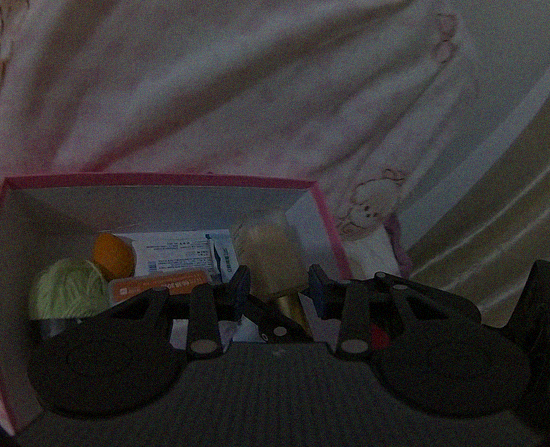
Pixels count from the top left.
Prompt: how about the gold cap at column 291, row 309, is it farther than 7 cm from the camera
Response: Yep

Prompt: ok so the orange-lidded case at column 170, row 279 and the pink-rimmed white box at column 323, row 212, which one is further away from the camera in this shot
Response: pink-rimmed white box

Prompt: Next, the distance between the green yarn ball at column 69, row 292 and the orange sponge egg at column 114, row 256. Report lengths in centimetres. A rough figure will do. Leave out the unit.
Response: 6

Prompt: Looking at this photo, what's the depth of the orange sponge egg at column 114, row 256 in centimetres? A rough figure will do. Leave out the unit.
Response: 19

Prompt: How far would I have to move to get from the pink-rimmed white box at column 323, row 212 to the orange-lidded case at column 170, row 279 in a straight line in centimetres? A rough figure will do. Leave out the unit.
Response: 15

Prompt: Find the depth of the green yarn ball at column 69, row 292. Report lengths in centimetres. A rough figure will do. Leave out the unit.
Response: 13

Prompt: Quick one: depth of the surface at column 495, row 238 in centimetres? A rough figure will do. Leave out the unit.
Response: 47

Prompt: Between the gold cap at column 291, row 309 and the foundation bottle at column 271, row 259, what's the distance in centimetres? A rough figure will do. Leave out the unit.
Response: 3

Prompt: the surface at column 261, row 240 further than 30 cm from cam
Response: Nope

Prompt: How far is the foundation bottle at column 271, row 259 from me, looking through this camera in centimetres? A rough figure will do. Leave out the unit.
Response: 16

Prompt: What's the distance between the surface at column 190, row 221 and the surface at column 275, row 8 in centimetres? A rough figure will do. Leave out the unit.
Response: 21

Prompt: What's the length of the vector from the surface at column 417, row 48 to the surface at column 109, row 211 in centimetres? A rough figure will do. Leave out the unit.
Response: 33

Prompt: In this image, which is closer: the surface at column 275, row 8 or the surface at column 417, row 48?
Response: surface at column 275, row 8

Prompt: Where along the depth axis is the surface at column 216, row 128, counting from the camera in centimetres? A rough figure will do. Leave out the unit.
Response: 21

